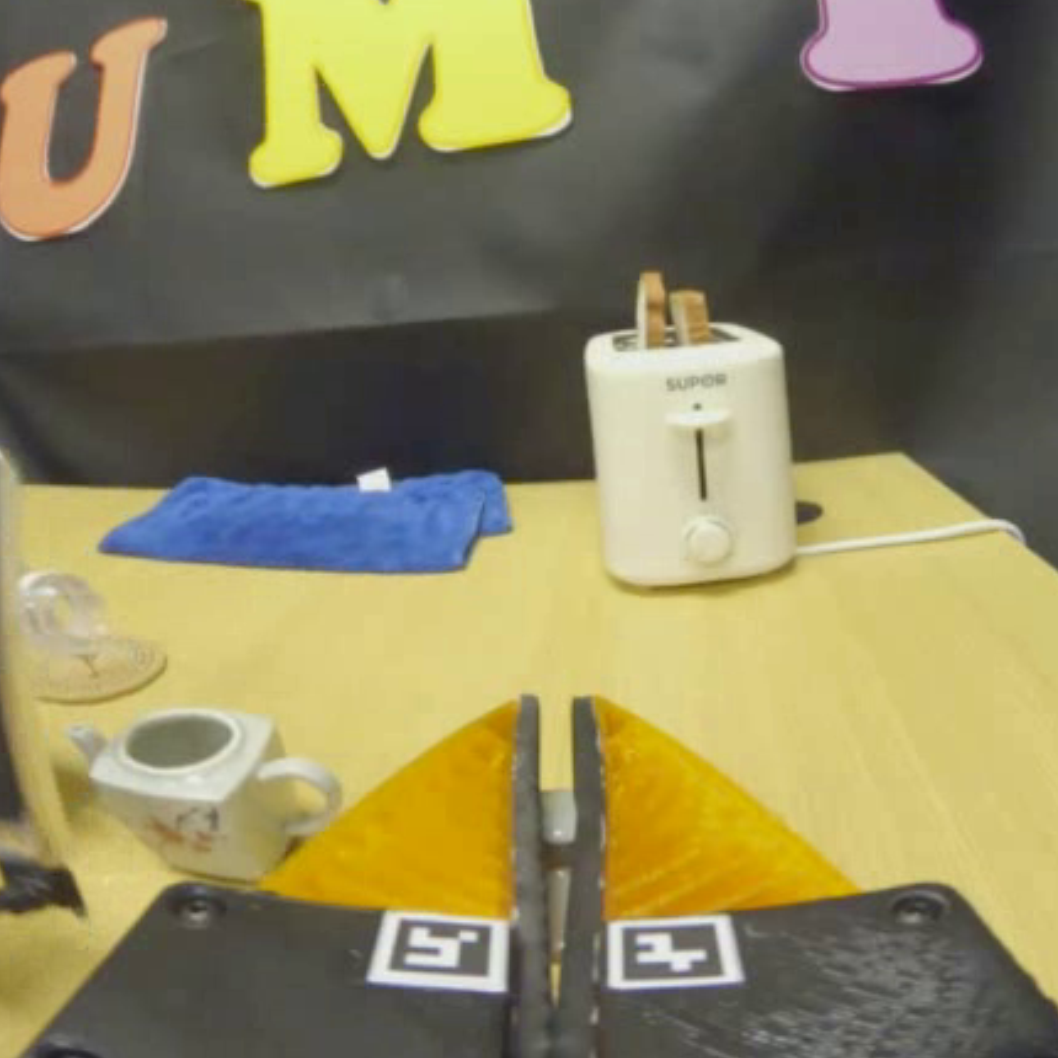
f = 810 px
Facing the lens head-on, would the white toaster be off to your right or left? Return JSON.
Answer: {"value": "left"}
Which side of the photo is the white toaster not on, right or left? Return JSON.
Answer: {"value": "left"}
